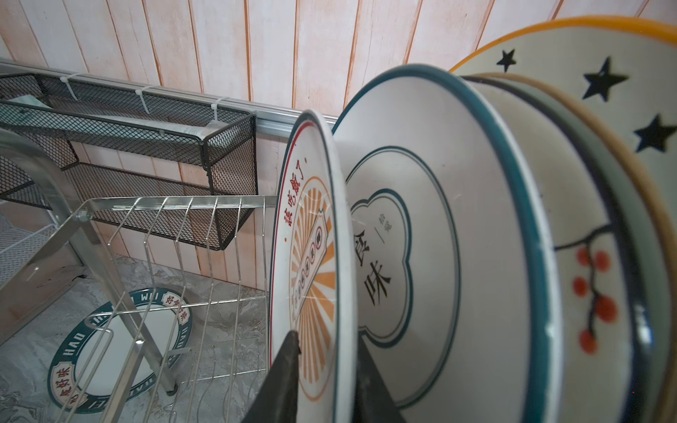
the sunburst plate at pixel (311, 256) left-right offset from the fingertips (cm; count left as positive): 0.9
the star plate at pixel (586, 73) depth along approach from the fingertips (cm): 4.9
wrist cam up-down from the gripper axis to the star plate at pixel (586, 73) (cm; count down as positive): -9.1
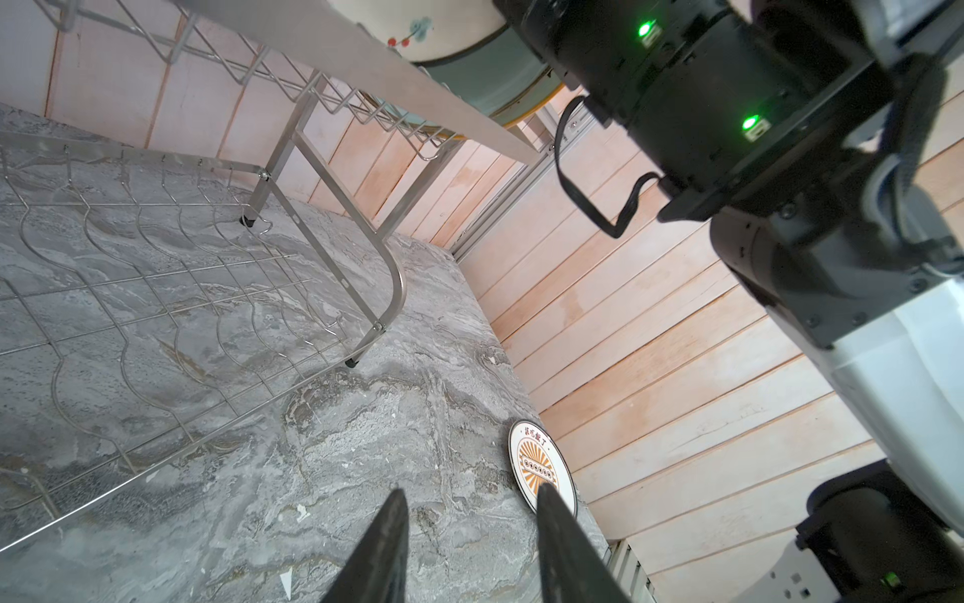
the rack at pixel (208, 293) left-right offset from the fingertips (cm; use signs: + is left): 28.3
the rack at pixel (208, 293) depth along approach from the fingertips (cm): 26.6
